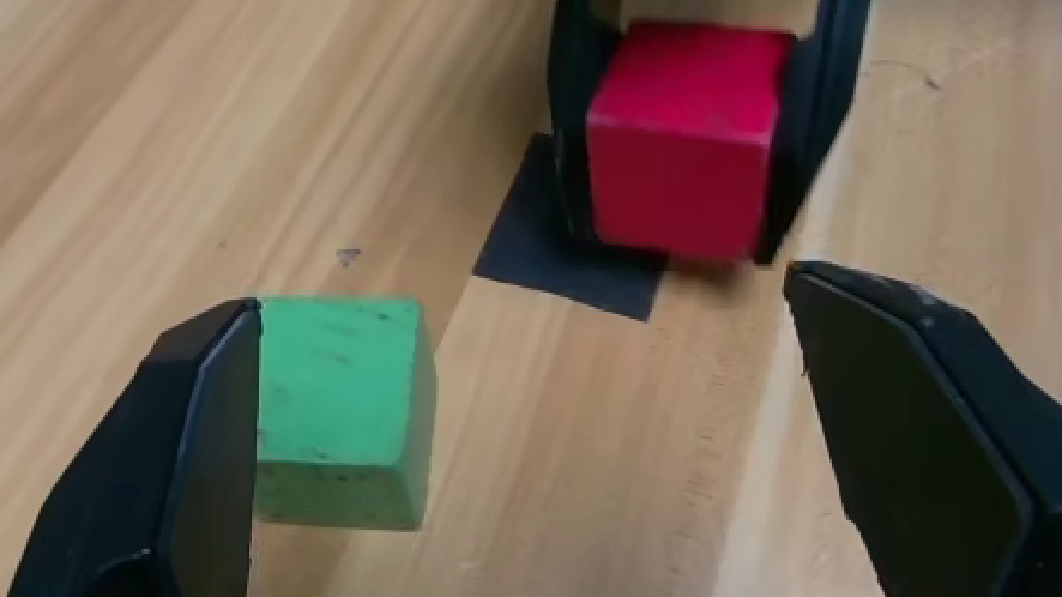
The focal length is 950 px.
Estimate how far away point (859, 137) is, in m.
0.272
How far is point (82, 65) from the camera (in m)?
0.324
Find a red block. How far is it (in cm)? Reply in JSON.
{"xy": [686, 137], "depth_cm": 20.9}
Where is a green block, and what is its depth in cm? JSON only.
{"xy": [341, 406], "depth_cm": 20.1}
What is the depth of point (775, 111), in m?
0.206
